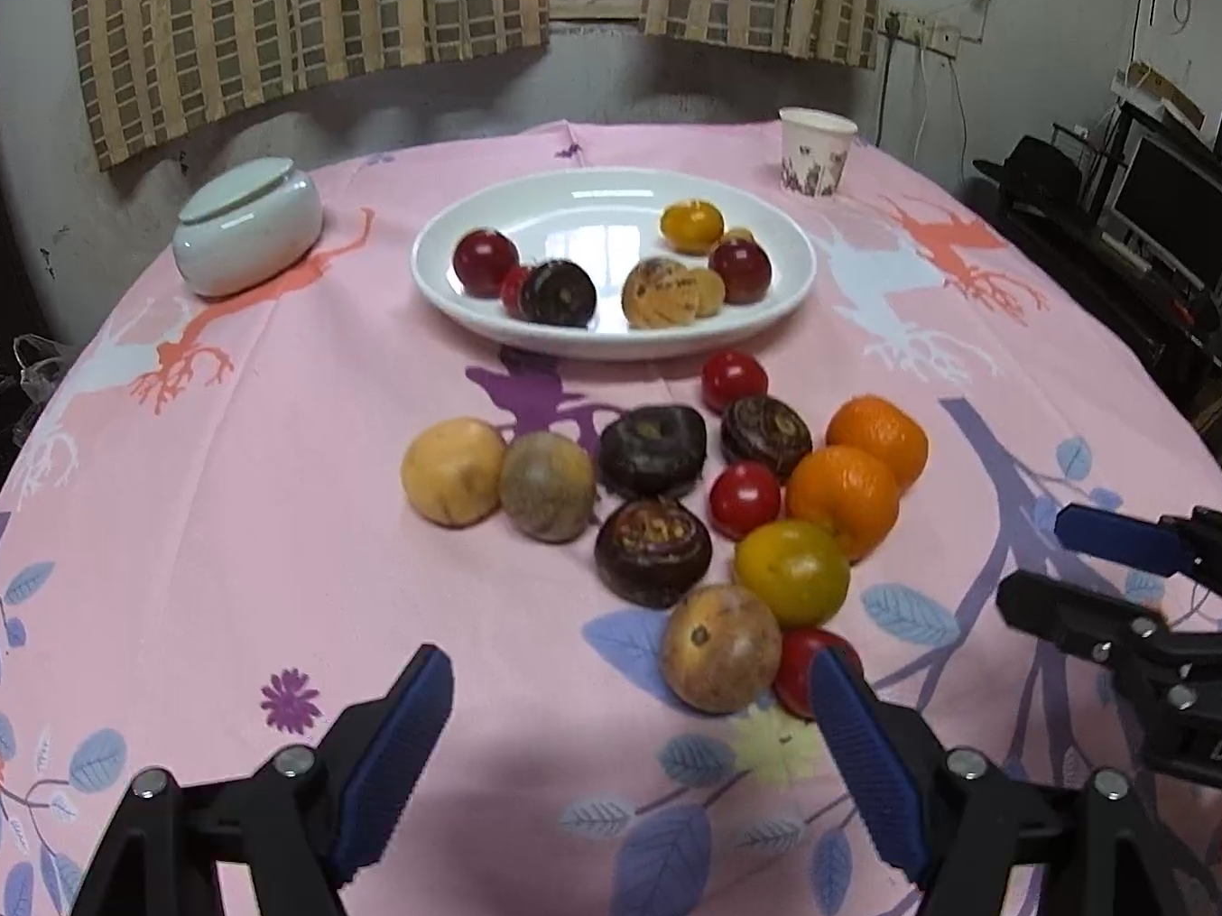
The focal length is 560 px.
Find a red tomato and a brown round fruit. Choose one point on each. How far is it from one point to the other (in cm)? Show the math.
Red tomato: at (746, 493), depth ~ 20.9 cm
Brown round fruit: at (721, 635), depth ~ 16.2 cm
Offset across the image ~ 4.7 cm
Depth offset = 20.9 - 16.2 = 4.7 cm
Total distance = sqrt(offset across the image**2 + depth offset**2) = sqrt(4.7**2 + 4.7**2) = 6.6 cm
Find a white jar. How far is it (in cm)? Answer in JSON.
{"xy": [250, 224], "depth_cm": 31.0}
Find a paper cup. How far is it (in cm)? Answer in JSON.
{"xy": [817, 138], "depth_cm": 38.7}
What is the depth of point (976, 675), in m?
0.183
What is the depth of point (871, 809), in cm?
7.8
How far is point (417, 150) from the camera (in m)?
0.514
